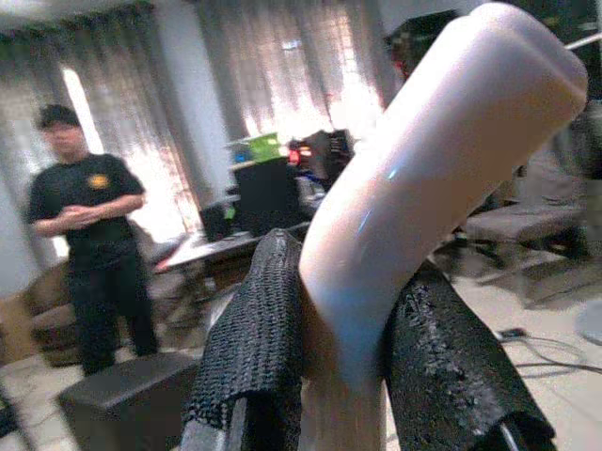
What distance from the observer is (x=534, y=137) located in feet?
0.220

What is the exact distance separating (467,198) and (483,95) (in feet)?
0.059

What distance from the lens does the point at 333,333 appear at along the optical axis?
2.89 inches

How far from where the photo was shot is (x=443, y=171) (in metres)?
0.066

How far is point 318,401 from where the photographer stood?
0.081 metres

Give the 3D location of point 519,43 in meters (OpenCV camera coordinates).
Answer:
(0.036, -0.029, 0.062)

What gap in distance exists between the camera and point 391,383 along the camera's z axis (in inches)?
2.80

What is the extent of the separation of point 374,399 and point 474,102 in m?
0.063

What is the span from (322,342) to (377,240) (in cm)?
2.4

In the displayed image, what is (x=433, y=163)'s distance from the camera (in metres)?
0.066

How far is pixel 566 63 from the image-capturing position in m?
0.064

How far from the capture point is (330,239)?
0.239 feet

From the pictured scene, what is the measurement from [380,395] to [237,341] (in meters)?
0.040

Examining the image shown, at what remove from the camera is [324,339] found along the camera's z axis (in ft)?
0.245

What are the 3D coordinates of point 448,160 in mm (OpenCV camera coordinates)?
(25, -11, 65)

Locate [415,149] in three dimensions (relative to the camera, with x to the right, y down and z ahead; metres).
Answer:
(0.020, -0.013, 0.066)

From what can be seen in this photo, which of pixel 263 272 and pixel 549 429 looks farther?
pixel 263 272

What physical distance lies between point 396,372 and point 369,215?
0.093ft

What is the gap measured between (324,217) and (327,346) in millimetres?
25

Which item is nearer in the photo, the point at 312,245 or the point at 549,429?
the point at 549,429
